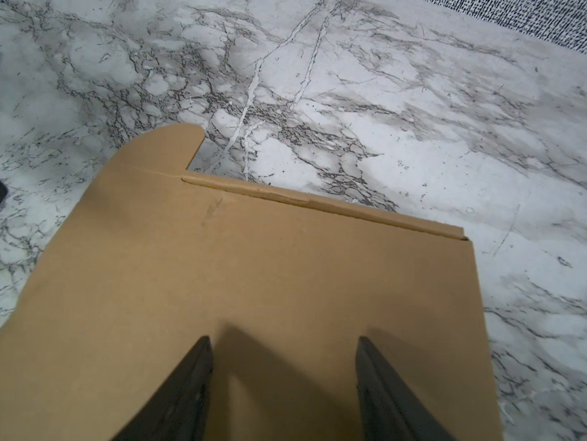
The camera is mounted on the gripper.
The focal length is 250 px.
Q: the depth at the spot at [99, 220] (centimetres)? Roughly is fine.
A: 12 centimetres.
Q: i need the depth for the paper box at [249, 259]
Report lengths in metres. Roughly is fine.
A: 0.12 metres.
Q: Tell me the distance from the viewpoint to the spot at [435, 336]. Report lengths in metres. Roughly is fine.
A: 0.10 metres.
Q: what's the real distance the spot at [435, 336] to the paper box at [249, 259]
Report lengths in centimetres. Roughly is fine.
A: 8 centimetres.
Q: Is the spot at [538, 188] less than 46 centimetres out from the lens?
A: Yes.
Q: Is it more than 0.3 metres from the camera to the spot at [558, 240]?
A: No.
